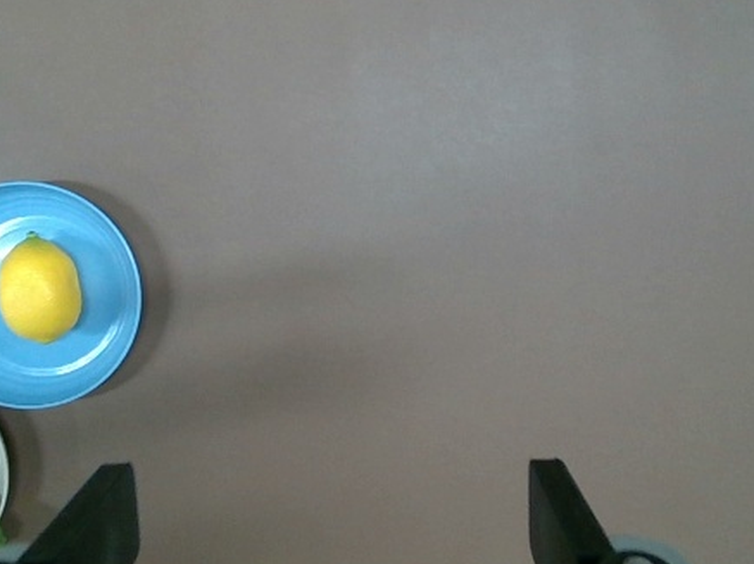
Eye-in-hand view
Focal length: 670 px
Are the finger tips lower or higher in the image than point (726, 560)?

Higher.

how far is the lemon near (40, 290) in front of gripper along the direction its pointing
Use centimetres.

Roughly 36.8 centimetres.

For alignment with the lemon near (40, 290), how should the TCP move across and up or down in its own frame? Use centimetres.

Left by 25.6 centimetres; down by 3.4 centimetres.

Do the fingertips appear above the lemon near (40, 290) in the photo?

No.

